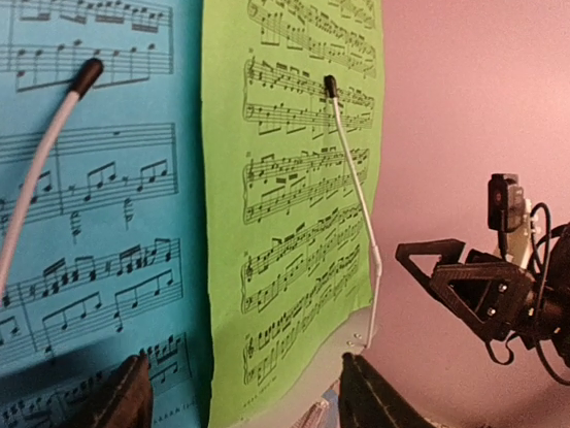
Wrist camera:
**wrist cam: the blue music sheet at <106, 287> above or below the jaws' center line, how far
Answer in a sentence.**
From the hand camera's perspective, the blue music sheet at <106, 287> is offset from the gripper centerline by 1.7 cm up.

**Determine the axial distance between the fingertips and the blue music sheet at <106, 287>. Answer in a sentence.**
Counting only the direction the gripper points, the blue music sheet at <106, 287> is ahead of the jaw tips by 1.8 cm.

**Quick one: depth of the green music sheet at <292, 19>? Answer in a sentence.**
The depth of the green music sheet at <292, 19> is 15.2 cm.

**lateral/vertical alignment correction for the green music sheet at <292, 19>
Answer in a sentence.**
The end effector points straight at the green music sheet at <292, 19> after shifting 2.2 cm right and 9.7 cm up.

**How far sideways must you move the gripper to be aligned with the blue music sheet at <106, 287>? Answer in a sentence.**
To line the gripper up with the blue music sheet at <106, 287>, it needs to move 4.4 cm left.

